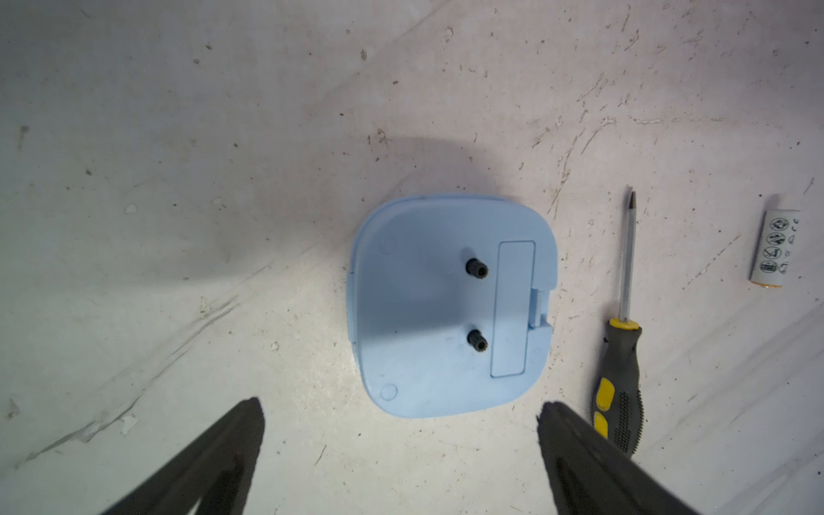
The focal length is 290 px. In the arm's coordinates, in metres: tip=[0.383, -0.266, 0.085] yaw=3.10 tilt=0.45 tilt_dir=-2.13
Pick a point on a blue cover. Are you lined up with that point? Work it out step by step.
Blue cover: pixel (416, 303)
Where the gripper would land: (391, 379)
Error right in the image ~ 0.010 m
Error up in the image ~ 0.030 m
Image right, in the arm's axes = (cos(yaw), sin(yaw)) = (cos(3.10), sin(3.10)) = (-0.999, 0.042)
Image up, in the arm's axes = (-sin(yaw), cos(yaw)) = (-0.042, -0.999)
Move = error right * image right + error up * image up = 0.010 * (-0.999, 0.042) + 0.030 * (-0.042, -0.999) = (-0.011, -0.030) m
Target = tip + move = (0.383, -0.266) + (-0.011, -0.030) = (0.372, -0.296) m
Length of the move = sqrt((-0.011)**2 + (-0.030)**2) = 0.032 m
Lined up (within 0.02 m)? 0.032 >= 0.02, so no
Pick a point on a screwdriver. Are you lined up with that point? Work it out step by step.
Screwdriver: pixel (616, 401)
Where the gripper would land: (391, 379)
Error right in the image ~ 0.143 m
Error up in the image ~ -0.041 m
Image right, in the arm's axes = (cos(yaw), sin(yaw)) = (cos(3.10), sin(3.10)) = (-0.999, 0.042)
Image up, in the arm's axes = (-sin(yaw), cos(yaw)) = (-0.042, -0.999)
Move = error right * image right + error up * image up = 0.143 * (-0.999, 0.042) + (-0.041) * (-0.042, -0.999) = (-0.141, 0.047) m
Target = tip + move = (0.383, -0.266) + (-0.141, 0.047) = (0.242, -0.219) m
Length of the move = sqrt((-0.141)**2 + 0.047**2) = 0.149 m
Lined up (within 0.02 m)? 0.149 >= 0.02, so no
